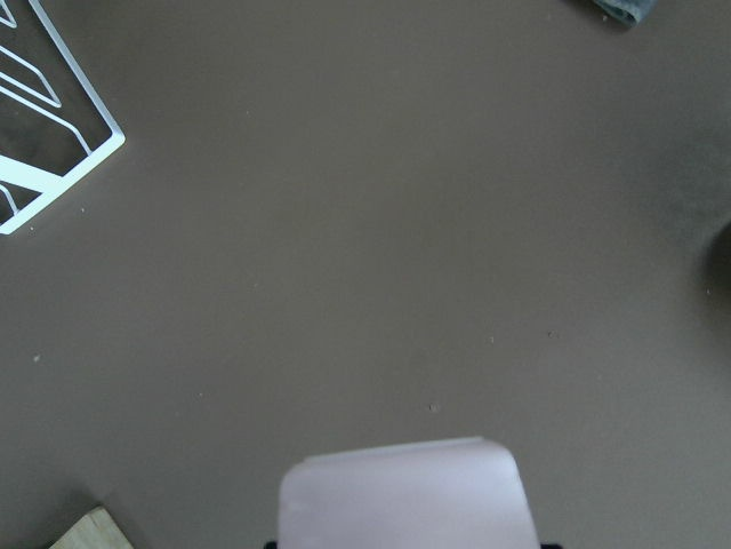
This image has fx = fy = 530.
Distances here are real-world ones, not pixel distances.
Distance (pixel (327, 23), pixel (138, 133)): 171 millimeters
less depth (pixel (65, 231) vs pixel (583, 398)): pixel (583, 398)
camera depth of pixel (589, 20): 365 millimeters
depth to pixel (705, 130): 347 millimeters
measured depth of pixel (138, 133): 419 millimeters
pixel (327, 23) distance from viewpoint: 398 millimeters
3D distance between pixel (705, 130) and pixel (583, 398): 194 millimeters
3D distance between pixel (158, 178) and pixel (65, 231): 89 millimeters
